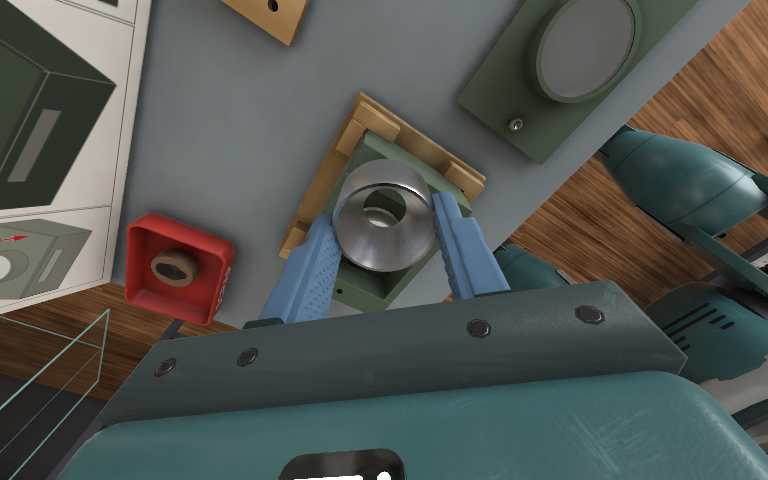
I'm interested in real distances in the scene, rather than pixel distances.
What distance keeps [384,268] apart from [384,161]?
0.056m

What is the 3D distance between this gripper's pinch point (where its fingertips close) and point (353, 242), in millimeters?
21

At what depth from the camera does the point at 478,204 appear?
263 millimetres

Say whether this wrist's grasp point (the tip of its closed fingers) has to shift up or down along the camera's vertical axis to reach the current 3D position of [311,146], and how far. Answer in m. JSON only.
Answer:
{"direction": "up", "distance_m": 0.066}

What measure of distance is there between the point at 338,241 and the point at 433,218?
0.157ft

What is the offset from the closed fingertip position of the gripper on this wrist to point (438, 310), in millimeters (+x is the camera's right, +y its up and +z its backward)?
(11, -26, 89)

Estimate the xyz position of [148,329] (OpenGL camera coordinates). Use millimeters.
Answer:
(-1276, -485, -1561)

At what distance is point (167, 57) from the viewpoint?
0.204 m

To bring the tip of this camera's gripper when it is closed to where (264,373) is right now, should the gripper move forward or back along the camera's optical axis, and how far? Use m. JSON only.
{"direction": "back", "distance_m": 0.093}

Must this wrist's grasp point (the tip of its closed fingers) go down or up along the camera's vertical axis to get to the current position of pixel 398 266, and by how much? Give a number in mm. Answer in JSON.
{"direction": "down", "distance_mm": 25}

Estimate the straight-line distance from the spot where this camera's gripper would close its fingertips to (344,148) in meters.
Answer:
0.092

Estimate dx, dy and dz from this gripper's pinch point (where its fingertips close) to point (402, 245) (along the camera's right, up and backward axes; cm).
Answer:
(0.9, -1.4, -0.5)

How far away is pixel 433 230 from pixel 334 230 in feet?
0.157

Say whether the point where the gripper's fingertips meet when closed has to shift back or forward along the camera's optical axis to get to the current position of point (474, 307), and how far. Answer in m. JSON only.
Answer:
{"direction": "back", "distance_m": 0.090}

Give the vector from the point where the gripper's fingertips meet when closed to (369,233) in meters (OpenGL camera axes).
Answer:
(-0.009, -0.007, -0.010)

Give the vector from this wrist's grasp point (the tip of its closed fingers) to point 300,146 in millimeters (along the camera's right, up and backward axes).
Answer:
(-69, 66, -84)

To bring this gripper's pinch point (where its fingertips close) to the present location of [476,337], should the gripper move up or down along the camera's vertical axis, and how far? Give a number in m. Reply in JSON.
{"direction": "down", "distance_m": 0.030}

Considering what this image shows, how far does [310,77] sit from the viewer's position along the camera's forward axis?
0.209 meters

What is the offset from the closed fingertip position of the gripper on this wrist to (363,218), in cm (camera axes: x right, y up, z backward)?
(-1.2, 0.1, -0.9)

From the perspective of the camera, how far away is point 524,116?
215 millimetres
